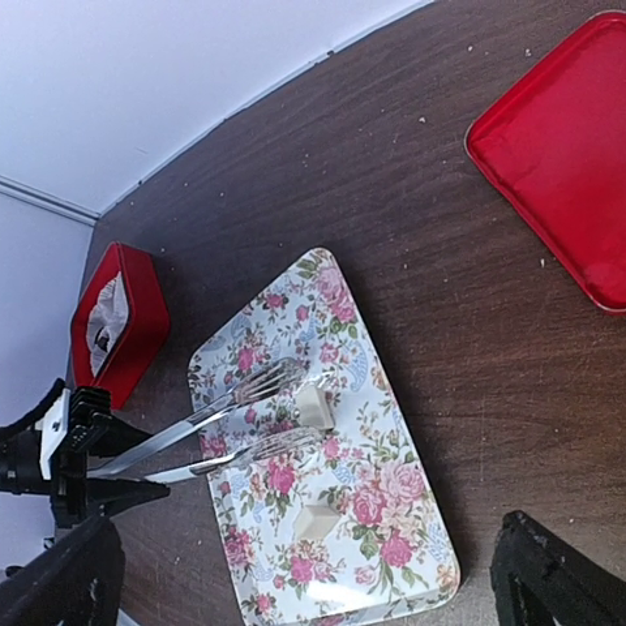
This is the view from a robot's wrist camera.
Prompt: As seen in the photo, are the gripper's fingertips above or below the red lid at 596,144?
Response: Below.

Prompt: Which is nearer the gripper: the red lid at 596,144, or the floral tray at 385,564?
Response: The floral tray.

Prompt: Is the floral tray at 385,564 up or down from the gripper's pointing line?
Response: Down.

